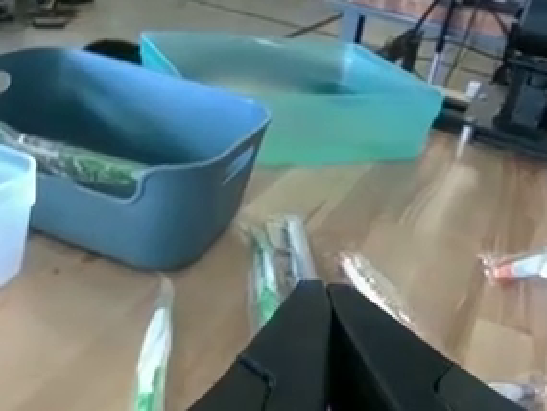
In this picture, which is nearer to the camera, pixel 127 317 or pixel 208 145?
pixel 127 317

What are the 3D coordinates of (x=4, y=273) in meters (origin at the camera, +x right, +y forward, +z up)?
(-0.151, 0.345, -0.038)

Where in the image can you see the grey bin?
[98, 139]

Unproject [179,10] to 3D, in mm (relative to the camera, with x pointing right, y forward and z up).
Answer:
(-688, 4538, 1420)

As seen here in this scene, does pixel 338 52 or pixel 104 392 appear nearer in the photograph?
pixel 104 392

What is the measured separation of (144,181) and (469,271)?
0.24 metres

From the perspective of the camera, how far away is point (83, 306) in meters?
0.34

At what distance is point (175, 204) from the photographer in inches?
13.83

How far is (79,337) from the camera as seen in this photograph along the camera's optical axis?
1.055ft

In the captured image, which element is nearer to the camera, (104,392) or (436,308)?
(104,392)

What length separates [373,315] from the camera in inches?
3.55

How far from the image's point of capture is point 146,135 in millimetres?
487

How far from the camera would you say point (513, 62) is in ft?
2.21

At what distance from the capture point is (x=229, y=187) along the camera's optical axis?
39.5cm

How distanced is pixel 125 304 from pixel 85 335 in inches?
1.32

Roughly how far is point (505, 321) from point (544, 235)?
0.485 ft

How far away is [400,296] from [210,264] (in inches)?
4.87

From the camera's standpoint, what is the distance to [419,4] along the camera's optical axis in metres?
1.74
